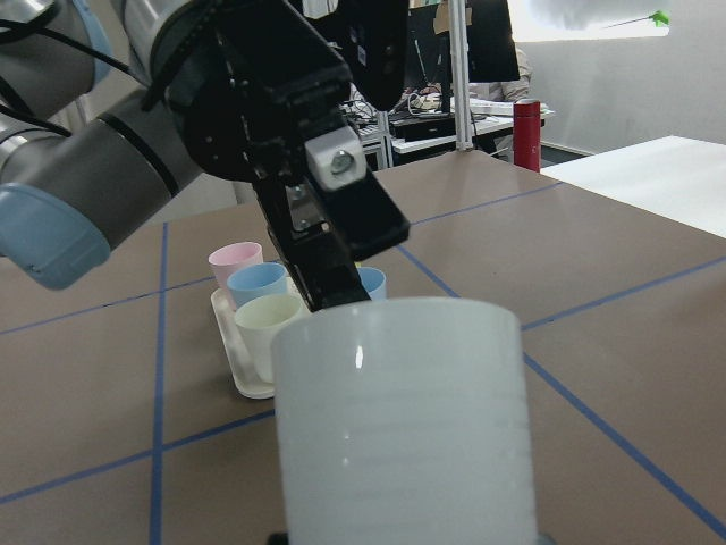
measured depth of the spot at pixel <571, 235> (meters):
0.839
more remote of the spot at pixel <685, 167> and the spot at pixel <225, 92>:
spot at pixel <685, 167>
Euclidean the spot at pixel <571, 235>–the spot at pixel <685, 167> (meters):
0.716
